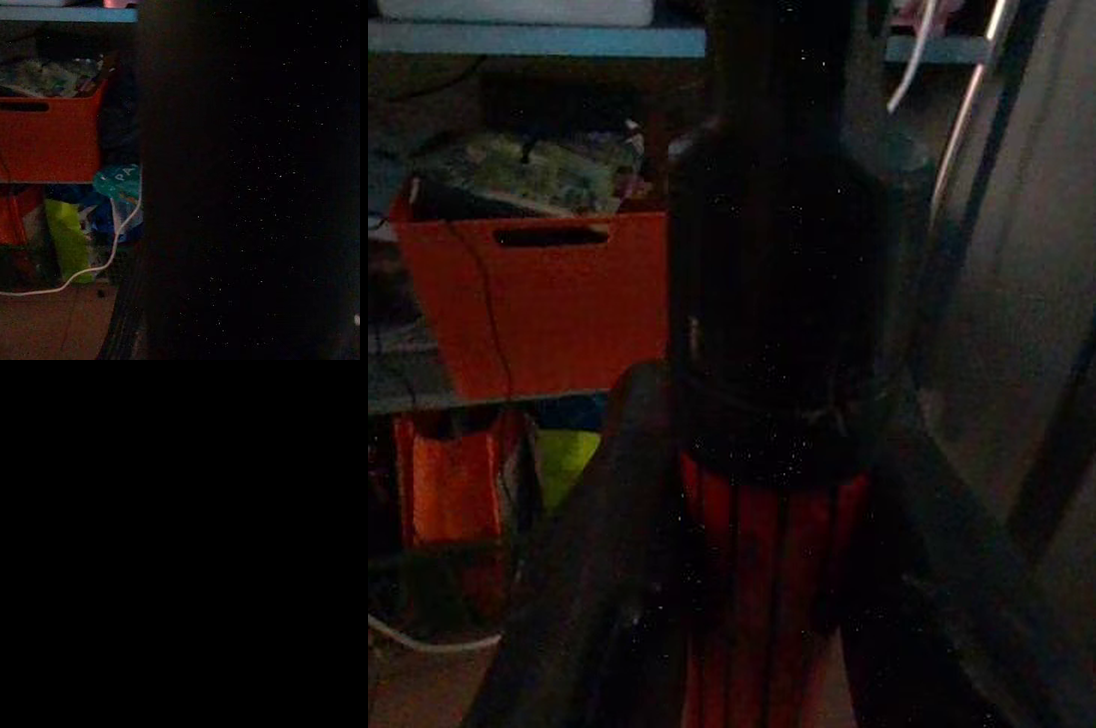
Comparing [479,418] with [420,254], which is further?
[479,418]

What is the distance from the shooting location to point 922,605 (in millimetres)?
56

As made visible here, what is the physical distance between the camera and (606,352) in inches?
25.85

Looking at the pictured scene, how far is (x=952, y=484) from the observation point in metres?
0.066

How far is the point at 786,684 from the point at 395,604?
888 millimetres

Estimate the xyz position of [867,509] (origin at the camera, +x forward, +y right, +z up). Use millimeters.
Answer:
(68, 15, -16)

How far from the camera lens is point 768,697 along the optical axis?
8.1 cm

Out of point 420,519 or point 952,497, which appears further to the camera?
point 420,519

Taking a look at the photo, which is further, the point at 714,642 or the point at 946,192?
the point at 946,192

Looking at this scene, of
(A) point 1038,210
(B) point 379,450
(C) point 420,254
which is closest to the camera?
(C) point 420,254

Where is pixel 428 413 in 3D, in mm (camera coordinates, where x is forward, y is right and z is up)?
(707, -352, -58)

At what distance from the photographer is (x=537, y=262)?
1.859 feet

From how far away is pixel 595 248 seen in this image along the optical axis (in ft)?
1.878

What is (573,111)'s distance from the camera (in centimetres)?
75.3

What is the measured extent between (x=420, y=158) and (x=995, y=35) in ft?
1.924

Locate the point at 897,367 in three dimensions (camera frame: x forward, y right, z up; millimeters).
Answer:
(60, 16, 0)

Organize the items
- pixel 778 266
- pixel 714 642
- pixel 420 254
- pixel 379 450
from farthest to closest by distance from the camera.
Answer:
pixel 379 450 → pixel 420 254 → pixel 714 642 → pixel 778 266

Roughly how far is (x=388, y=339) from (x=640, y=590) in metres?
0.779

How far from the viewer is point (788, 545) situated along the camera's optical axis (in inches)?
2.54

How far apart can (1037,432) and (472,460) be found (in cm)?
62.8

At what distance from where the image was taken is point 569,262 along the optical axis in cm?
57.6

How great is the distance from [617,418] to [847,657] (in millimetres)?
39
